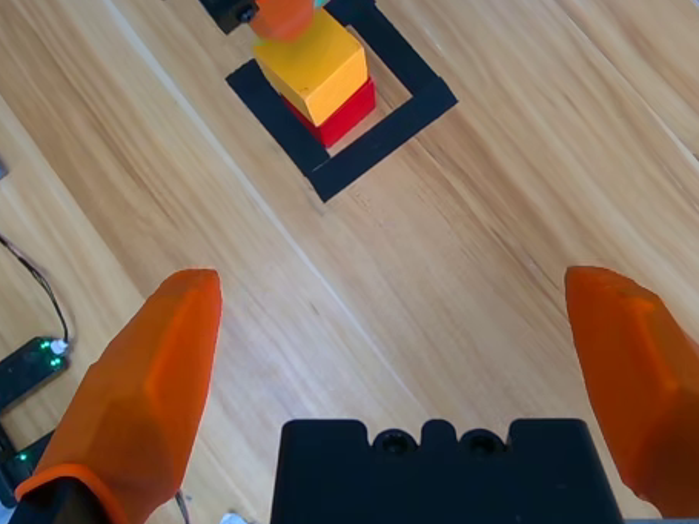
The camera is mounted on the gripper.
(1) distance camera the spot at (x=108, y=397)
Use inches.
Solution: The spot at (x=108, y=397) sits about 3.8 in away.
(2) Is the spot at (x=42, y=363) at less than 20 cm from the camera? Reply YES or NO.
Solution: NO.
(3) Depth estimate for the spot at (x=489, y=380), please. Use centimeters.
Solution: 34.1 cm or so.
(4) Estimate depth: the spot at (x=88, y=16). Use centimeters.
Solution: About 38.8 cm.
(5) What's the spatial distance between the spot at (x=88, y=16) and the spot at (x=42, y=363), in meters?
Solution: Looks like 0.220 m.
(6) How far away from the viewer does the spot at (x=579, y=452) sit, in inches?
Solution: 3.0 in or so.
